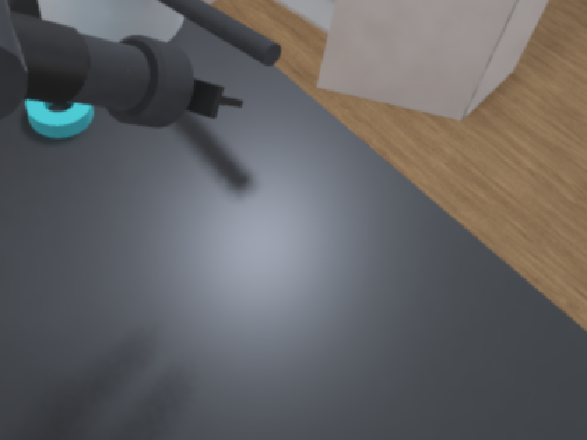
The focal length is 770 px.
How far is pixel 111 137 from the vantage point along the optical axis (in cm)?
74.7

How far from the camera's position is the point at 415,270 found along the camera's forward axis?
70.6 centimetres

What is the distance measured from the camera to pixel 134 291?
65.4 centimetres

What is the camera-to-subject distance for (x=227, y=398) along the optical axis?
61.2cm

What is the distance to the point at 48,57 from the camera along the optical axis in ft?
1.27

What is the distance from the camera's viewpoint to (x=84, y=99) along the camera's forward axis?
1.418 ft

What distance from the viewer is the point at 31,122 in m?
0.73

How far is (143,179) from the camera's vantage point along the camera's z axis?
0.72 meters
